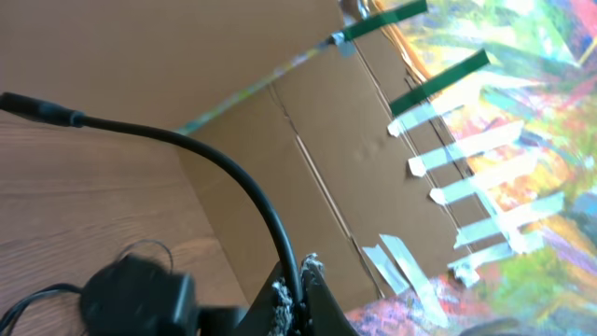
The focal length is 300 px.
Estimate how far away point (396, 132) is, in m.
0.949
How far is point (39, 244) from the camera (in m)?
0.575
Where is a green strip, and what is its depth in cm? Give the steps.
Pixel: (467, 66)
Edges: (392, 110), (486, 55)
Span in the image = sqrt((486 - 392)**2 + (110 - 55)**2) = 109 px
Real span ~ 30.9 cm
Depth = focal length * real span / span in the image = 300 * 30.9 / 109 = 85.0 cm
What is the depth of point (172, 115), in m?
0.954
